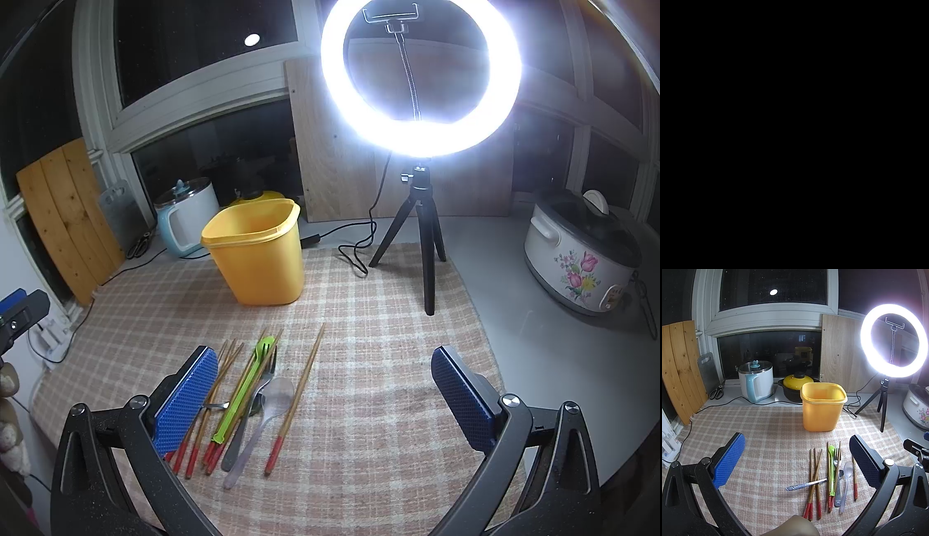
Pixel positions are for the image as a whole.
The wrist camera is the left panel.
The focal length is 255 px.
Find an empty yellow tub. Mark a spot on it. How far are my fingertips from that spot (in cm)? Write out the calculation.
Where the fingertips would meet: pixel (327, 344), depth ~ 12.9 cm
Empty yellow tub: pixel (260, 251), depth ~ 32.9 cm
Ahead = object depth - fingertip depth = 32.9 - 12.9 = 20.0 cm
Right of the fingertips ~ -8.8 cm
Down from the fingertips ~ -6.6 cm
Distance = sqrt(ahead**2 + right**2 + down**2) = sqrt(20.0**2 + (-8.8)**2 + (-6.6)**2) = 22.8 cm
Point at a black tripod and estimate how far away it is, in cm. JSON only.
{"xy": [425, 231], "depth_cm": 32.3}
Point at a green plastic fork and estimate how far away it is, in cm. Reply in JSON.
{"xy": [243, 387], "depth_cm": 28.8}
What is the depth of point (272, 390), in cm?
28.9
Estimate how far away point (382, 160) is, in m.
0.522
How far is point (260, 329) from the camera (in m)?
0.372
